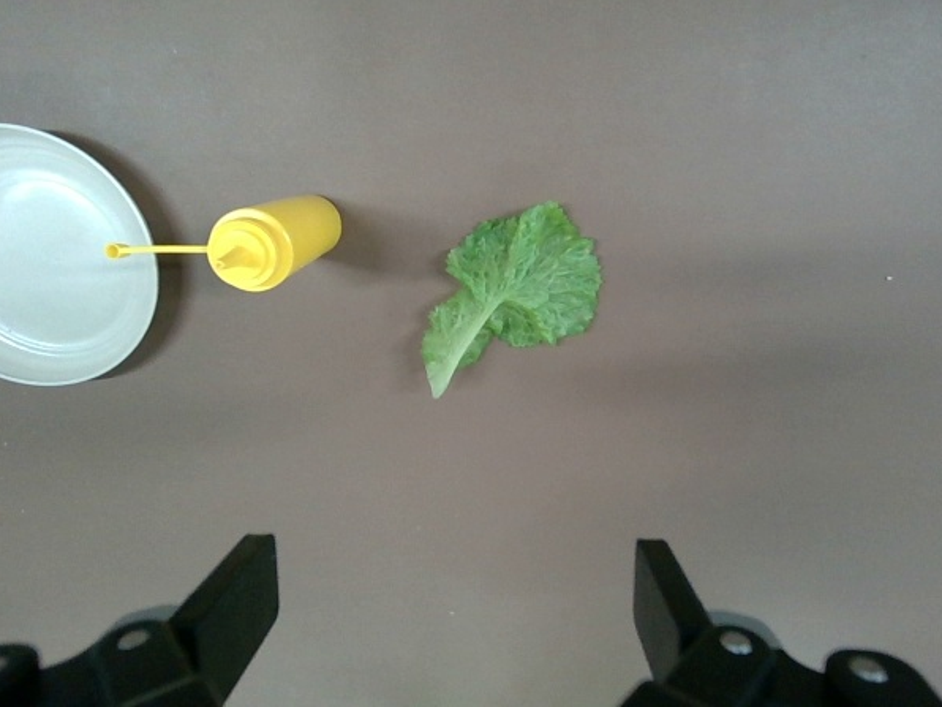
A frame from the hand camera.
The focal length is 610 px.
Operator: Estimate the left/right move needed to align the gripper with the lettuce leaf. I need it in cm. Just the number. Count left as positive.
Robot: -3.4
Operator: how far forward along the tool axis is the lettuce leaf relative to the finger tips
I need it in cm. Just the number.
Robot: 32.4
